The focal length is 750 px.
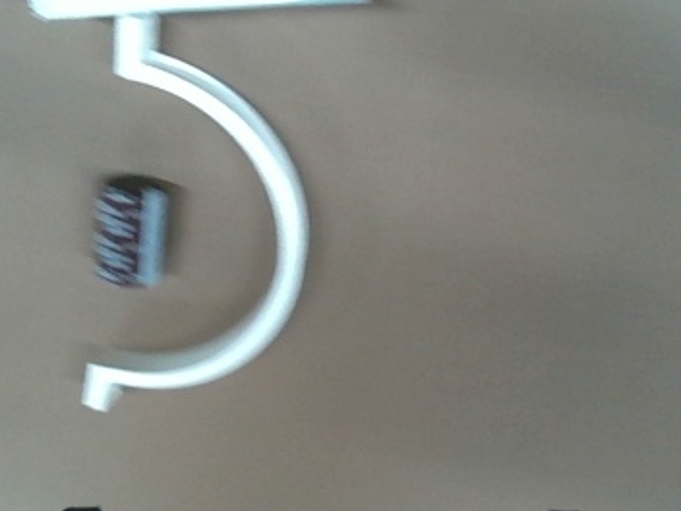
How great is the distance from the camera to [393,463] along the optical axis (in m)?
0.421

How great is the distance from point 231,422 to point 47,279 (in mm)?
123

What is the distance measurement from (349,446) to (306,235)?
5.04 inches

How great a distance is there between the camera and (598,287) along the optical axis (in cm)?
37.0

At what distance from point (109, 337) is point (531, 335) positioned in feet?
0.722

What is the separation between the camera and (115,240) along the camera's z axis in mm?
343

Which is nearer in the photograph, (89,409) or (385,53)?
(385,53)

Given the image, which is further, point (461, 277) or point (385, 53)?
point (461, 277)

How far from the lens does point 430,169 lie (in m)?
0.352

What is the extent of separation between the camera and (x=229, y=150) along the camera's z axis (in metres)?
0.353

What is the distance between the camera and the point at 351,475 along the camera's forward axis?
16.76 inches

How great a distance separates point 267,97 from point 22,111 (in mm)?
115

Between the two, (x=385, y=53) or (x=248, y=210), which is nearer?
(x=385, y=53)

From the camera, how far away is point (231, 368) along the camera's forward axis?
40.0cm

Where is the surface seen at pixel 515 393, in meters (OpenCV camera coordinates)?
(0.094, 0.074, 0.398)

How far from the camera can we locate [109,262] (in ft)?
1.141

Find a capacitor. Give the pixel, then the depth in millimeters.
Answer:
(132, 229), 341 millimeters

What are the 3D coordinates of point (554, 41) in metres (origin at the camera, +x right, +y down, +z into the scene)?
(0.094, -0.094, 0.325)
